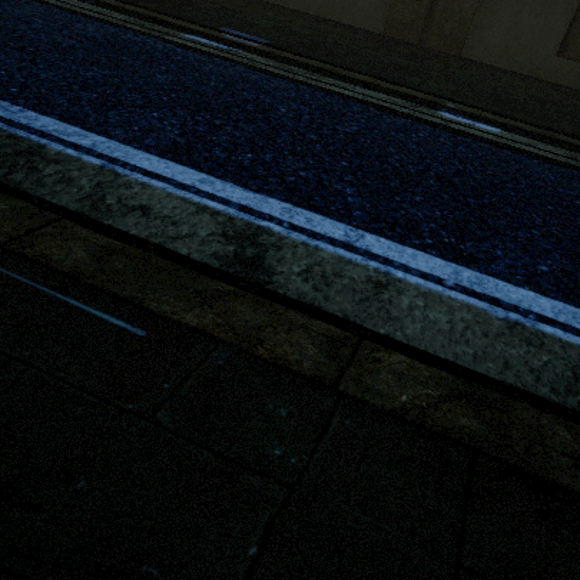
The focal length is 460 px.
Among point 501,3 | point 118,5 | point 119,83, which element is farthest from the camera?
point 501,3

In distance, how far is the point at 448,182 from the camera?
314 cm

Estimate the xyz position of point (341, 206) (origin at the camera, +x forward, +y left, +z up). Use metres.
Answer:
(2.49, -0.28, 0.43)

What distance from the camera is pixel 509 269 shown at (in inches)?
87.3

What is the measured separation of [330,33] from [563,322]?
295 inches

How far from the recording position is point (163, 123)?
305 centimetres

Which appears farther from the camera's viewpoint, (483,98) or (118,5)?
(118,5)

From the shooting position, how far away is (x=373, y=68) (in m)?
6.06

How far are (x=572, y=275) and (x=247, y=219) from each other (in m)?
1.66

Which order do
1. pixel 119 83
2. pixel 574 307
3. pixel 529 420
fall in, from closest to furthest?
pixel 529 420 → pixel 574 307 → pixel 119 83

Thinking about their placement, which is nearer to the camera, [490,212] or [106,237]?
[106,237]

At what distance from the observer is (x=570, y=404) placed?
1.51 metres

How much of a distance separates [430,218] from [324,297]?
3.58 feet

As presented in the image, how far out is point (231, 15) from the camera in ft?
24.5

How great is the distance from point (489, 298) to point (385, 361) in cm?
77

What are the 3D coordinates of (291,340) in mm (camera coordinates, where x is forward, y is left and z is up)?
(1482, -7, -169)

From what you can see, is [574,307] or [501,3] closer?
[574,307]

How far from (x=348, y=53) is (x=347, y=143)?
12.7ft

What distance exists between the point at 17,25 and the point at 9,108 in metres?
2.29

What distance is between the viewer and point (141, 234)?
1.97 metres

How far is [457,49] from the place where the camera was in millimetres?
9133

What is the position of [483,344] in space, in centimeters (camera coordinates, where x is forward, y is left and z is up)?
(169, -74, -21)

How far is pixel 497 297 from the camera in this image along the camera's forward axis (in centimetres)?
198
